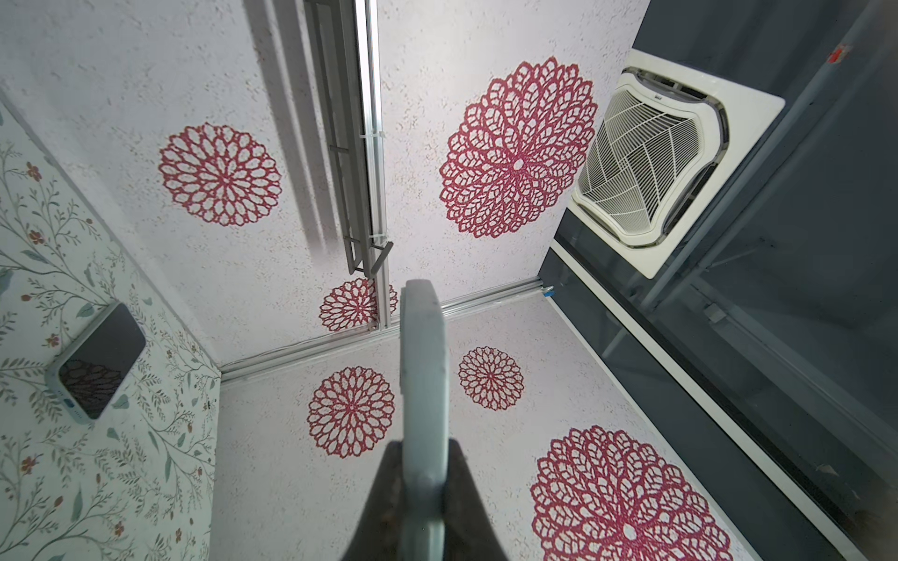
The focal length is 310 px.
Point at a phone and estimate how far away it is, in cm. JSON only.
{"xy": [85, 377], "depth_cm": 35.2}
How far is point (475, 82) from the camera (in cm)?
55.2
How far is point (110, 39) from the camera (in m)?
0.37
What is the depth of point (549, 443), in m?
0.73
